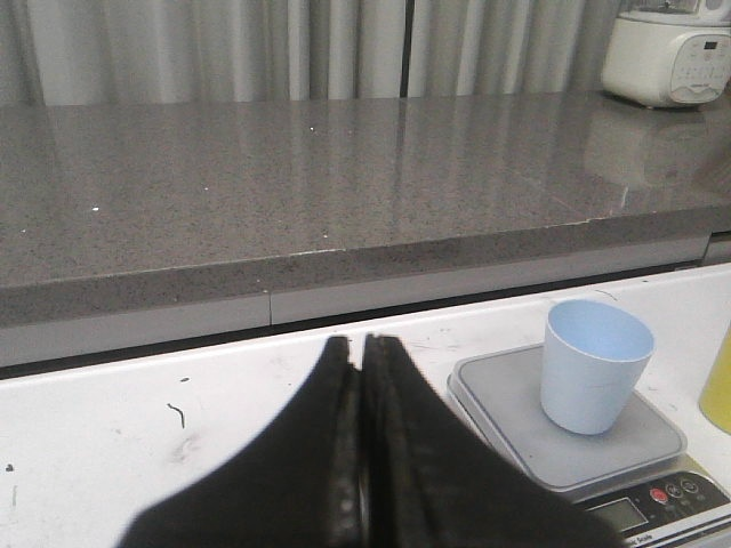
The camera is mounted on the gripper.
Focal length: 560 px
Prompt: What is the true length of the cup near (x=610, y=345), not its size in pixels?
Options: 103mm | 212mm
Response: 103mm

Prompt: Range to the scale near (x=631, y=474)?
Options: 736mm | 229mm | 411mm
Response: 411mm

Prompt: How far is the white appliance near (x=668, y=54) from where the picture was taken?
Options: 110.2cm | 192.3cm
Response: 110.2cm

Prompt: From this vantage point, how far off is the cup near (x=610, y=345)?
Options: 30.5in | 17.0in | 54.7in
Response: 17.0in

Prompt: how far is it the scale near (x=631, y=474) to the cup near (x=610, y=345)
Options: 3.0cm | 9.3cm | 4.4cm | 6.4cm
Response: 9.3cm

